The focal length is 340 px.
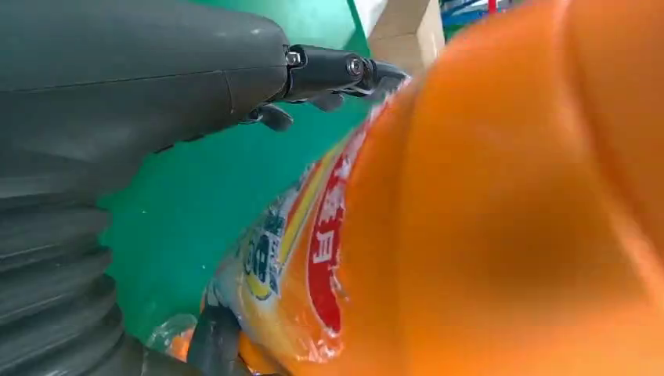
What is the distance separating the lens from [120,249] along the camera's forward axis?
0.319 m

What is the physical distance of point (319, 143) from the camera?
24.19 inches

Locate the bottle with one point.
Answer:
[502,218]

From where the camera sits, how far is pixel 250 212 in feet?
1.548

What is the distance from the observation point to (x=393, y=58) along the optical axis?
77.2 centimetres

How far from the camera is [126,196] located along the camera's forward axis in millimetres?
320
